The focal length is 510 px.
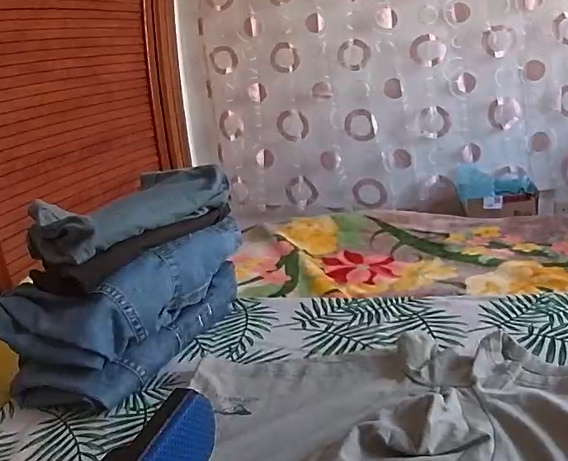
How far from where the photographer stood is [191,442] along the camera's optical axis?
0.346 ft

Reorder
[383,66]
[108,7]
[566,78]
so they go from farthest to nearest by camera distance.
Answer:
[383,66]
[566,78]
[108,7]

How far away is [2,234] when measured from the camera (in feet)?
3.339

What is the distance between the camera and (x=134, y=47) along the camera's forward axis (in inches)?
57.41

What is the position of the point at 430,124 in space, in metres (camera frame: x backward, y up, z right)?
(-2.227, 0.480, 0.643)

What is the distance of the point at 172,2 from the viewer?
240.3cm

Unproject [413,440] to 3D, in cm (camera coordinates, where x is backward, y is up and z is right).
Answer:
(-32.8, -14.5, 8.4)

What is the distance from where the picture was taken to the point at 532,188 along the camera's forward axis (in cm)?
201.0

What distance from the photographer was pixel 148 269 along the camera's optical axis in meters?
0.514

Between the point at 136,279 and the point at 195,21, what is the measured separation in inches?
91.09

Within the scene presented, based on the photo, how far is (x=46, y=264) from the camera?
0.502m

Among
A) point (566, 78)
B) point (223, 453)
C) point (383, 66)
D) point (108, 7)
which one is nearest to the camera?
point (223, 453)

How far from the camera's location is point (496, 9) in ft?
6.427

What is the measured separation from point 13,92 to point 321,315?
92.8 cm

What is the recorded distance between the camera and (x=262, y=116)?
2532 millimetres

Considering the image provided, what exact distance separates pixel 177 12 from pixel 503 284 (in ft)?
7.159

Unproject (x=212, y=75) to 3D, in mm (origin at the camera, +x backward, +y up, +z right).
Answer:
(-2559, 780, -393)

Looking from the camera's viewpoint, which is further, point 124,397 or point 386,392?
point 124,397

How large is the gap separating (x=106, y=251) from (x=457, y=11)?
202.9 centimetres

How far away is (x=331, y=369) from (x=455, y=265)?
928mm

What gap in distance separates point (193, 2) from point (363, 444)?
257.0 cm

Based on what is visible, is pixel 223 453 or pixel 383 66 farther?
pixel 383 66

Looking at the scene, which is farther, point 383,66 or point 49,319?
point 383,66
